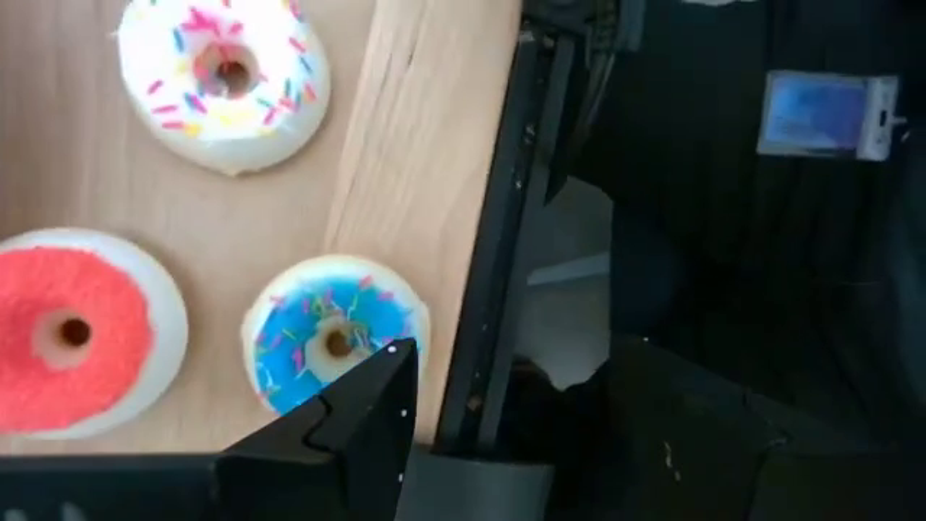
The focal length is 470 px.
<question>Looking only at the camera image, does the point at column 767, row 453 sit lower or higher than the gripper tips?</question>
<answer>In the camera image, the point at column 767, row 453 appears lower than the gripper tips.</answer>
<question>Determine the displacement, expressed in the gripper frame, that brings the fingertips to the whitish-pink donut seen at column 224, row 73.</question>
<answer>7.7 cm to the left, 6.2 cm up and 4.2 cm forward to get there.</answer>
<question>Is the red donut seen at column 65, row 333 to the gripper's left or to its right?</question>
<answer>Should be left.</answer>
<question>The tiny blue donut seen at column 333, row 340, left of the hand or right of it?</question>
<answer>Left.</answer>
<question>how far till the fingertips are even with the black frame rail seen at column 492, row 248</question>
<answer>The black frame rail seen at column 492, row 248 is 5.8 cm ahead.</answer>
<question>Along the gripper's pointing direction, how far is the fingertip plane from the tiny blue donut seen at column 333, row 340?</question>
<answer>1.8 cm or so.</answer>
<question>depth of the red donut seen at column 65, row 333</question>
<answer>That's 11.1 cm.</answer>
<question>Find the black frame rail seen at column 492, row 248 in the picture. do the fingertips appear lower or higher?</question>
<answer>In the picture, the fingertips appear lower than the black frame rail seen at column 492, row 248.</answer>
